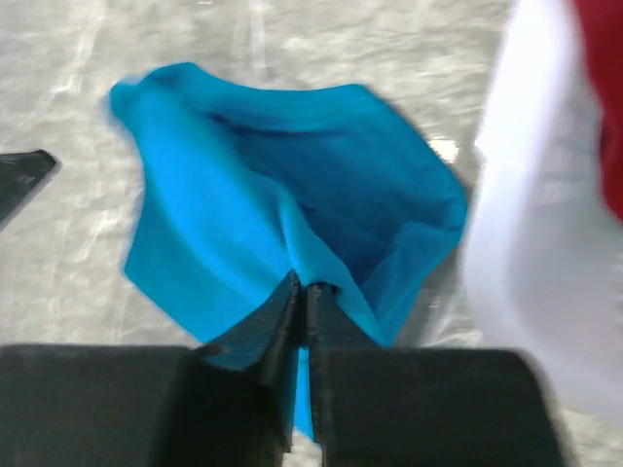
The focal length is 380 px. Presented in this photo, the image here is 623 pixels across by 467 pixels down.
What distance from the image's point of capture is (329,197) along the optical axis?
0.781 ft

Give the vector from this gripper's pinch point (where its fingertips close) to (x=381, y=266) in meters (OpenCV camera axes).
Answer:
(0.041, 0.002, 0.072)

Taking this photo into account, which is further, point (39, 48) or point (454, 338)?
point (39, 48)

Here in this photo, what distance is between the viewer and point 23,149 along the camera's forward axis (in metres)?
0.45

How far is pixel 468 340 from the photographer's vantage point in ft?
0.73

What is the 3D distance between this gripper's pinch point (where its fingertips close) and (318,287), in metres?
0.03

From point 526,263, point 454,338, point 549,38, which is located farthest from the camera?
point 454,338

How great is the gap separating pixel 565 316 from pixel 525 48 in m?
0.14

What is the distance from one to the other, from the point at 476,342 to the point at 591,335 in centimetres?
5.6

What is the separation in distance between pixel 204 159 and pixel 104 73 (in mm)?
204

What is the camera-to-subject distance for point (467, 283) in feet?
0.72

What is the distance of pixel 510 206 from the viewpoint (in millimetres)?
201

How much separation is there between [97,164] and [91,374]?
411 millimetres

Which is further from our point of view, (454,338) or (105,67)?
(105,67)

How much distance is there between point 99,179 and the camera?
0.38 metres

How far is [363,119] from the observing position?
0.23 metres

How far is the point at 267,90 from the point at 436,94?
109 millimetres

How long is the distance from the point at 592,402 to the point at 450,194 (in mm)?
130

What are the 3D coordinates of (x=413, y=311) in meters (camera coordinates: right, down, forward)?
(0.058, 0.050, 0.237)

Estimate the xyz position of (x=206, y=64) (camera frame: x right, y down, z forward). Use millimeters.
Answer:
(-85, -126, 288)

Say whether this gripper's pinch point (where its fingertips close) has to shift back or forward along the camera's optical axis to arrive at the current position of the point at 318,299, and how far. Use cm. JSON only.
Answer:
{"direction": "back", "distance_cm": 4.1}

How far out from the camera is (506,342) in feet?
0.70

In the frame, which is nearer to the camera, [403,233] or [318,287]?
[318,287]

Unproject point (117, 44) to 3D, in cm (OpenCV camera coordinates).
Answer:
(-17.9, -16.6, 33.6)

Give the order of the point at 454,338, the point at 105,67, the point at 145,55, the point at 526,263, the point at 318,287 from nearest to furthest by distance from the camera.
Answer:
1. the point at 318,287
2. the point at 526,263
3. the point at 454,338
4. the point at 145,55
5. the point at 105,67

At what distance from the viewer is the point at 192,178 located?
233mm

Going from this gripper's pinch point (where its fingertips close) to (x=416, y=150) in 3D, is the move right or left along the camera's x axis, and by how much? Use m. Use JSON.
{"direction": "right", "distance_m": 0.060}
